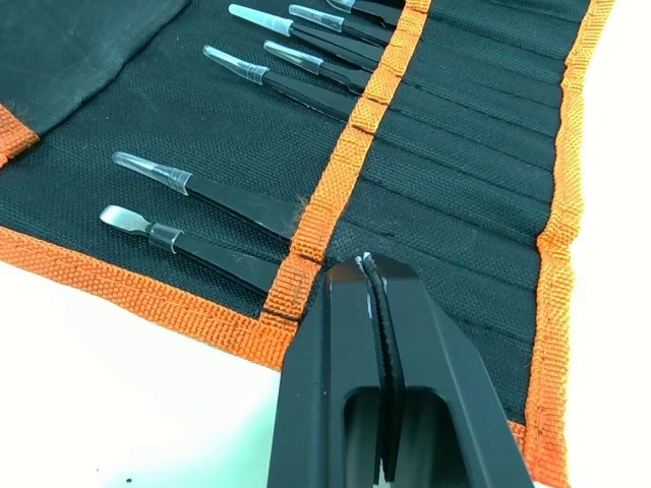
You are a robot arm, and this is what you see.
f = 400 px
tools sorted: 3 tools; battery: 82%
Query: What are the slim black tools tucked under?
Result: They are tucked under an orange strap on the black fabric.
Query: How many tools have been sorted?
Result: 3 tools have been sorted.
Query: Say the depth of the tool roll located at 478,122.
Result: 13.2 centimeters
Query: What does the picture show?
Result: It shows a robot gripper over an open black and orange tool roll holding a row of slim tools.
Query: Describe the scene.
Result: A black fabric tool roll with orange trim lies open on a white surface. Several slim black tools, most with clear caps on their tips, are tucked under an orange strap. The dark jaws of a gripper reach in from the bottom of the view.
